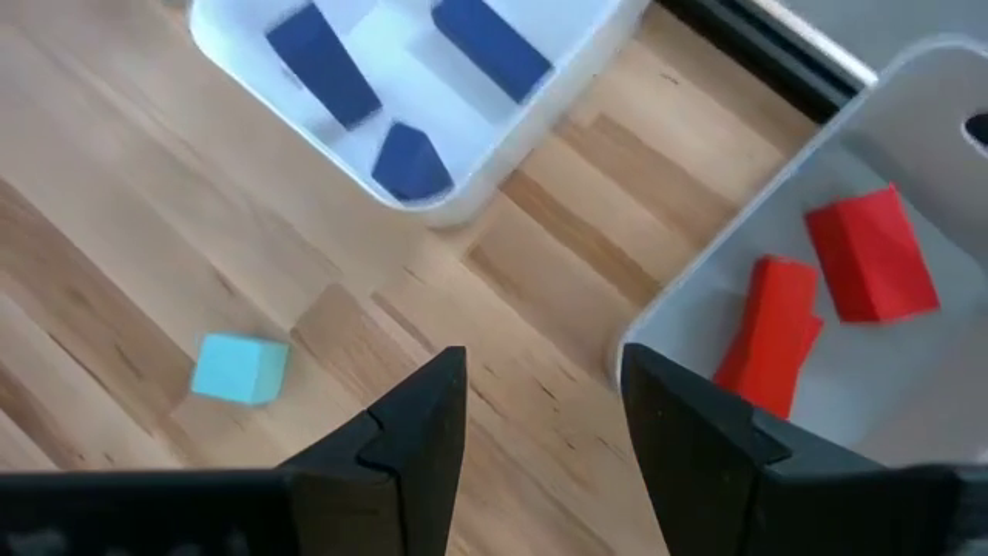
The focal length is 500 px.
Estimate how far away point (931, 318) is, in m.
0.257
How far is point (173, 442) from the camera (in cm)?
26.2
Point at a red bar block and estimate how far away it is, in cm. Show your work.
Position in the image: (880, 283)
Edge pixels: (850, 199), (893, 320)
Apparent size = √((893 − 850)² + (320 − 199)²) = 128 px
True size ≈ 5.9 cm
Distance = focal length × true size / apparent size = 500 × 5.9 / 128 = 23.0 cm
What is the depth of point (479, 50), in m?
0.263
